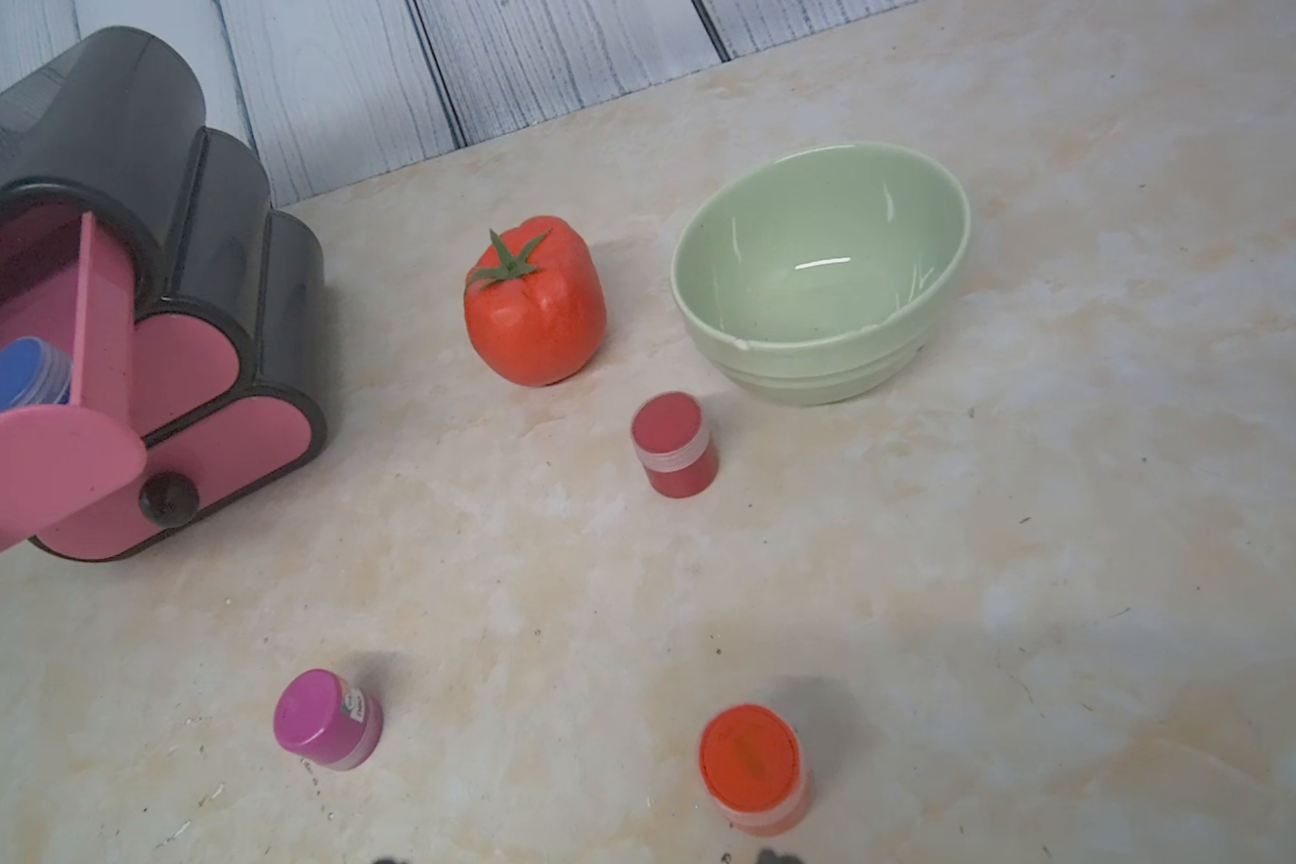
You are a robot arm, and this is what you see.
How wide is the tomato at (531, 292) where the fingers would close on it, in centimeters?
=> 6.8 centimeters.
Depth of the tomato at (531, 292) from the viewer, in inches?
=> 12.3 inches.
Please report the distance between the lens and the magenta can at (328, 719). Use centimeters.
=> 26.3 centimeters.
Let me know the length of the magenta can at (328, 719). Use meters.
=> 0.043 meters.
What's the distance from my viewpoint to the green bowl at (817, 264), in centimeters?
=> 30.8 centimeters.
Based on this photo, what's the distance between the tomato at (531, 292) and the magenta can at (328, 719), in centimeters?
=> 19.6 centimeters.
